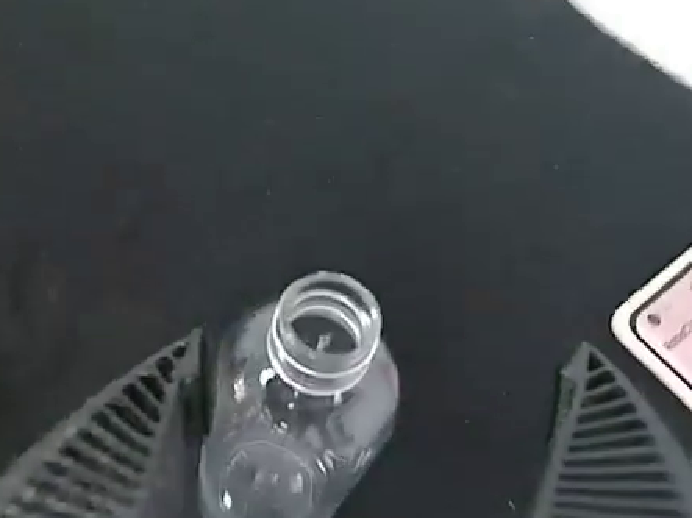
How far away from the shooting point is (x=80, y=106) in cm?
26.2

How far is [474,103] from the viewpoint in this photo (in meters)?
0.30

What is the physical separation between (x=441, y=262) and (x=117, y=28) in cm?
16.1

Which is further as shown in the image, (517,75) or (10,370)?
(517,75)

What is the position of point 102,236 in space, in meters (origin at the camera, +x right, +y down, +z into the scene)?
(-0.085, -0.008, 0.240)

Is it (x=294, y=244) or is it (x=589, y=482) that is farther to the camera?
(x=294, y=244)

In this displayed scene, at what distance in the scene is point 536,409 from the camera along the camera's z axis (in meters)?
0.24

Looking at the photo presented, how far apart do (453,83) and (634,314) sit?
0.12 m

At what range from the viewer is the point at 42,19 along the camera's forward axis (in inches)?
10.89

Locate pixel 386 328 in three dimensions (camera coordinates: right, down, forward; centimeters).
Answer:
(1.4, 2.4, 24.6)

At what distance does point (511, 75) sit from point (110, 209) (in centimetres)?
17.6

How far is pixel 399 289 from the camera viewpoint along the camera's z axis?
0.830 ft

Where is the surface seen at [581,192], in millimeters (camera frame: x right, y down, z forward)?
(91, -26, 285)

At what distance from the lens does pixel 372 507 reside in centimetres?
21.9

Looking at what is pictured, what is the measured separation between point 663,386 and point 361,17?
186 mm

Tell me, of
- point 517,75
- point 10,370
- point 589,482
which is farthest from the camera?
point 517,75

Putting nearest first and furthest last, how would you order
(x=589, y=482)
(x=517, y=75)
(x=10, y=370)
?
(x=589, y=482), (x=10, y=370), (x=517, y=75)

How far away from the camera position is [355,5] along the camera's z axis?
31.0 centimetres

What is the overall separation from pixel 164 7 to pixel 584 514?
0.27 metres

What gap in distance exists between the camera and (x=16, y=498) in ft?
0.28

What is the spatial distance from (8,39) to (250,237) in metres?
0.13

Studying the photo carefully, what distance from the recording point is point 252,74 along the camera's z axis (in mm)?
283
